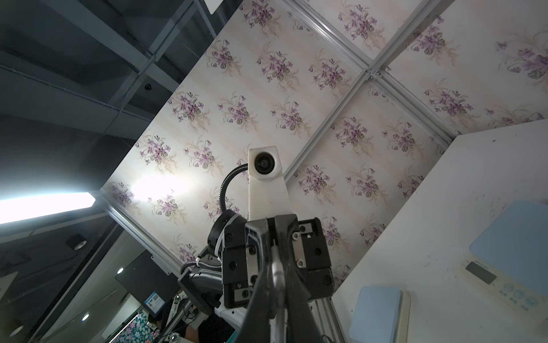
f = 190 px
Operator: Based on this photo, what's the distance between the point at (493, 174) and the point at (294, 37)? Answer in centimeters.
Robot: 72.2
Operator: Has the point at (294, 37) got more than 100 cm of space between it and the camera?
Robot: No
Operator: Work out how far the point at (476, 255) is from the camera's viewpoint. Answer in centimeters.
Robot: 36.0
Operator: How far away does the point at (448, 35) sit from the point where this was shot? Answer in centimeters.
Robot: 49.6
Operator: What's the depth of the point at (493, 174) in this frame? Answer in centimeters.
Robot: 46.7
